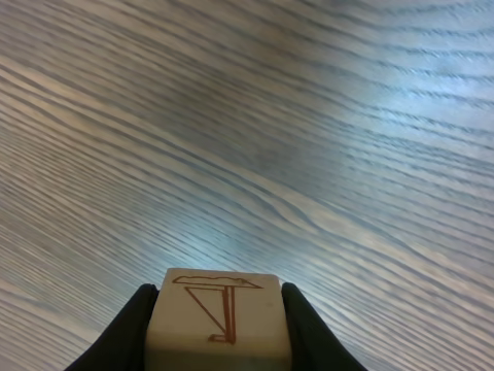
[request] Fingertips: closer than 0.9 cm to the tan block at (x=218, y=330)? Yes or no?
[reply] no
